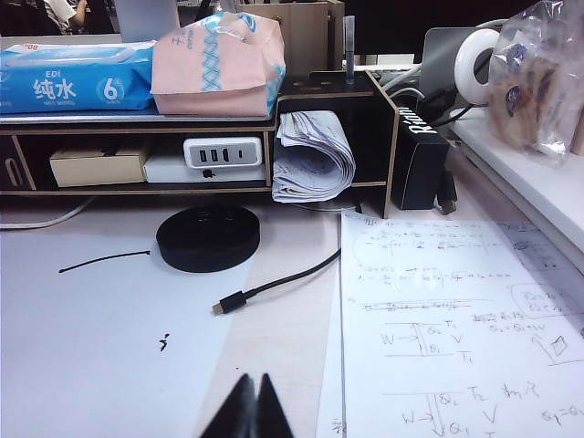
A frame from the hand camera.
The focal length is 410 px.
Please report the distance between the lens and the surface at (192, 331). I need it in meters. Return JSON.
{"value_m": 0.316}
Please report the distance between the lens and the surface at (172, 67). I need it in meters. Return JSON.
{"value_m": 0.381}
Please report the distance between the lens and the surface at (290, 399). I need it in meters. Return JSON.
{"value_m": 0.264}
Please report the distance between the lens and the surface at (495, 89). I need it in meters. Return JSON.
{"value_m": 0.492}
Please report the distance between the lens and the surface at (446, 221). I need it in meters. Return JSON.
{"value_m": 0.450}
